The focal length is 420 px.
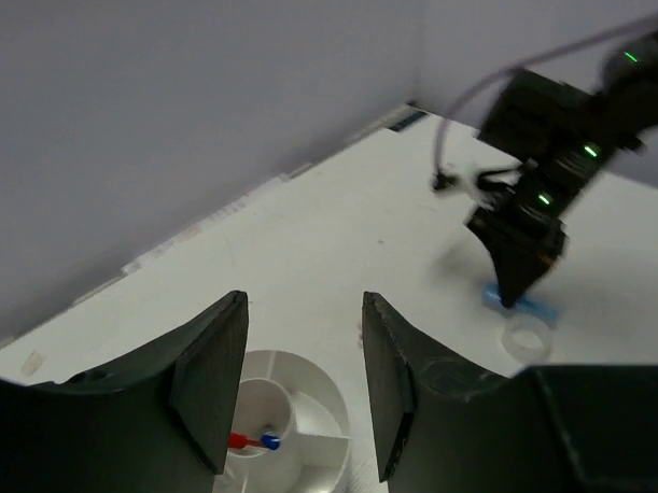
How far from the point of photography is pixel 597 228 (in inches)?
24.38

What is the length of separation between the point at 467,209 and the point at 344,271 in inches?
9.19

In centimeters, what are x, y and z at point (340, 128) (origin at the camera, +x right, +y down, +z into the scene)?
(2.3, -23.3, 84.1)

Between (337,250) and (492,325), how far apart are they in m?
0.228

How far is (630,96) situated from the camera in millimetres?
323

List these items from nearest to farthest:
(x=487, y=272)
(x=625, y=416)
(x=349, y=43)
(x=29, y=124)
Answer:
1. (x=625, y=416)
2. (x=29, y=124)
3. (x=487, y=272)
4. (x=349, y=43)

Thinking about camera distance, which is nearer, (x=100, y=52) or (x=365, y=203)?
(x=100, y=52)

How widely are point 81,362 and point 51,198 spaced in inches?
7.94

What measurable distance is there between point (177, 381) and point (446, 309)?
481mm

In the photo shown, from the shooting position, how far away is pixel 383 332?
10.2 centimetres

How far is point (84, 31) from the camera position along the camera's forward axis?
45.4 cm

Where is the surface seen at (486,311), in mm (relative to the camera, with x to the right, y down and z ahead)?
(192, 80, 519)

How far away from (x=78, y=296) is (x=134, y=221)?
0.430 ft

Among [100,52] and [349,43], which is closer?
[100,52]

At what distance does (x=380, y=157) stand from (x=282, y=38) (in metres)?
0.266

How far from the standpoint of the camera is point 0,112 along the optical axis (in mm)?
431

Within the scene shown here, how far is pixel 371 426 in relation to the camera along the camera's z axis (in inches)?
16.51

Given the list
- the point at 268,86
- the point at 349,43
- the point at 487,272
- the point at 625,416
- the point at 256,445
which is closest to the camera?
the point at 625,416

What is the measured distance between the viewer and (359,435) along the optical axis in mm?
414

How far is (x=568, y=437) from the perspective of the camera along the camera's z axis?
3.1 centimetres

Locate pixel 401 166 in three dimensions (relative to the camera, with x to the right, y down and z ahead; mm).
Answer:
(128, -143, 761)

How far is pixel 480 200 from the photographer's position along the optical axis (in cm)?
43.9

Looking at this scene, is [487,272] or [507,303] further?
[487,272]
